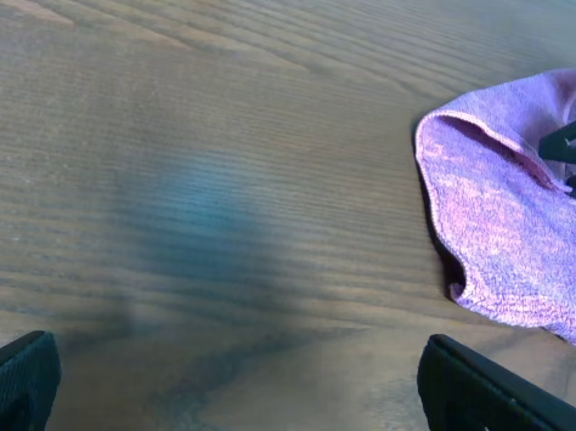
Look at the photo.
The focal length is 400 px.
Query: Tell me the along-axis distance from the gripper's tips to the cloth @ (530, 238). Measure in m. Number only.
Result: 0.159
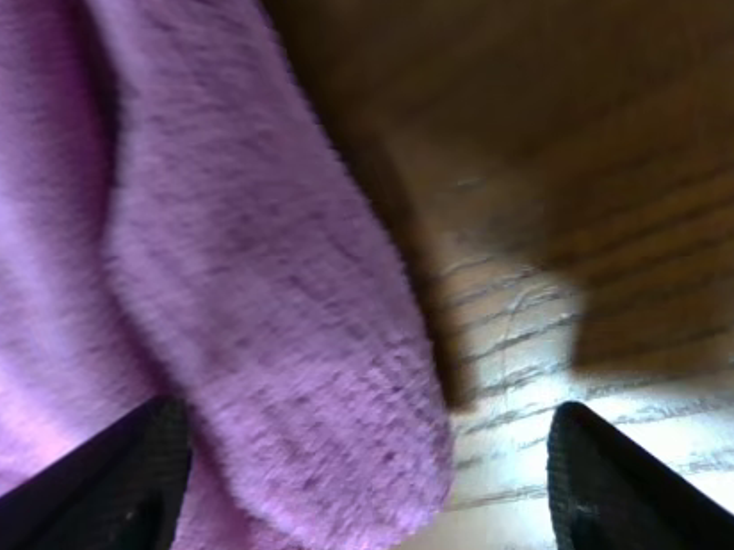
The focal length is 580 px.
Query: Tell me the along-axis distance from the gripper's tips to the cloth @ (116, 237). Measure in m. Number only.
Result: 0.023
